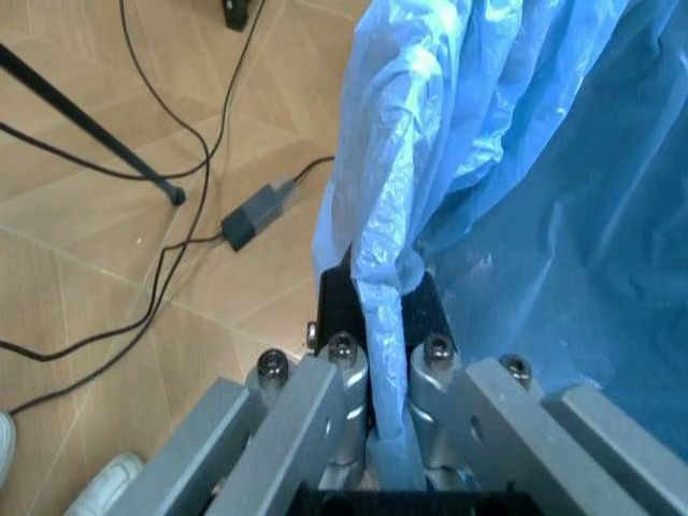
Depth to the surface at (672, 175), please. 183mm
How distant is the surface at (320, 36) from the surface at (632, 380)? 976mm
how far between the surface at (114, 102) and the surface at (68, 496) 664mm
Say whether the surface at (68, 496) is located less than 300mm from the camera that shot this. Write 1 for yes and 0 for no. 0
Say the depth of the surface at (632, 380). 196mm
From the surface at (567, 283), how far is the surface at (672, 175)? 64mm
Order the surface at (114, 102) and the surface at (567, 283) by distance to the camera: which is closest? the surface at (567, 283)
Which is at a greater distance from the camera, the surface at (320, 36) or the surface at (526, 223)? the surface at (320, 36)
